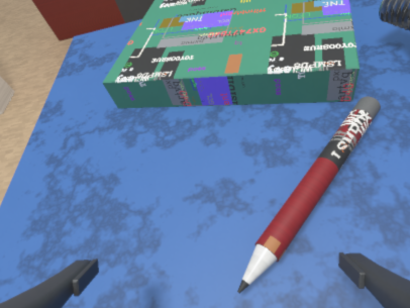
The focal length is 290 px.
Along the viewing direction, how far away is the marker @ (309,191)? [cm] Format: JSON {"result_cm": 13.9}
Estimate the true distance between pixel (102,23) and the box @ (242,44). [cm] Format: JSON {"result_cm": 194.0}
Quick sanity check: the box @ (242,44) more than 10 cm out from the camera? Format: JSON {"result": true}
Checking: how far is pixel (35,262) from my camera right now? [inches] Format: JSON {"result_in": 6.6}
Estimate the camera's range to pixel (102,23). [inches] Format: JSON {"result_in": 74.1}
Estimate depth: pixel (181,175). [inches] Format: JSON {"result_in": 7.1}
